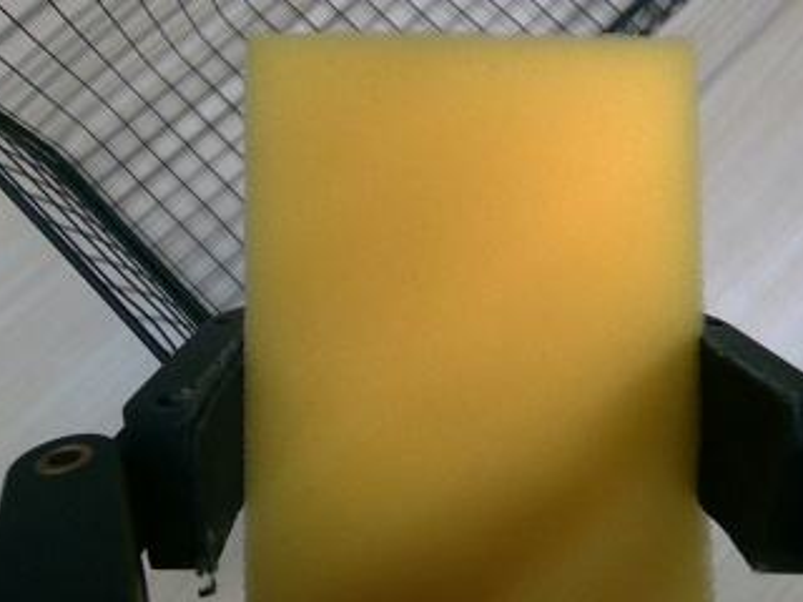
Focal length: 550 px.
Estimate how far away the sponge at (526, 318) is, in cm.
8.0
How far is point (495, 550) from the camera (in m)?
0.077
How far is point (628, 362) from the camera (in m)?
0.078
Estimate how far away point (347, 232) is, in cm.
7.5
